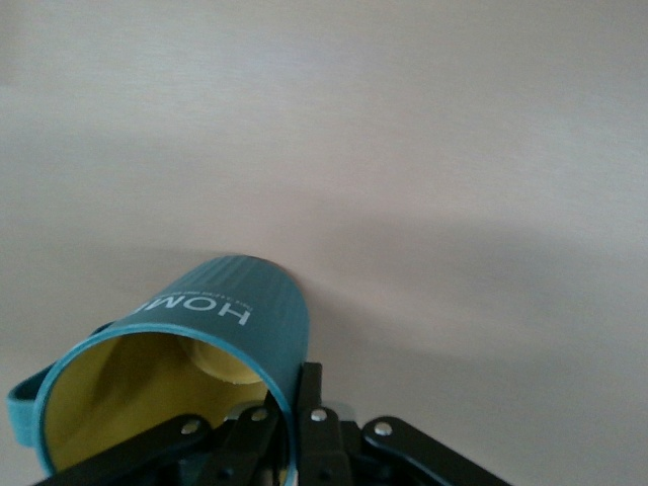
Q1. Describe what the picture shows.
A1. A black gripper holds the rim of a tilted blue mug with a yellow interior and white lettering, against a plain pale grey surface.

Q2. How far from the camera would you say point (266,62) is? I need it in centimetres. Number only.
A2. 18.3

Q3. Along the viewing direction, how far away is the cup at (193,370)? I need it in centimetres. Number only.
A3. 20.6

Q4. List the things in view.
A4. A mug, black gripper fingers, a plain pale surface

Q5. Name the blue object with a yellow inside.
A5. A mug

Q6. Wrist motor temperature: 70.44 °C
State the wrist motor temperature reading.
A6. The wrist motor temperature is 70.44 °C.

